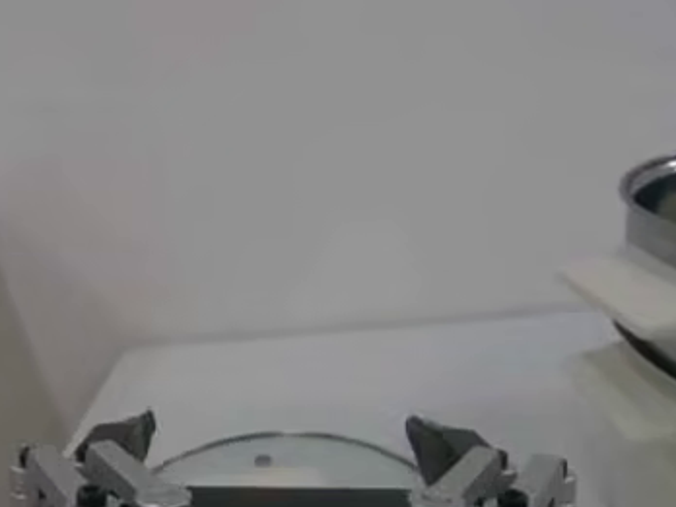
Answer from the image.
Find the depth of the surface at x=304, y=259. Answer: 71.2 cm.
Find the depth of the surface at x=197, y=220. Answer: 69.9 cm.
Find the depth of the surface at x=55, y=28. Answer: 63.8 cm.
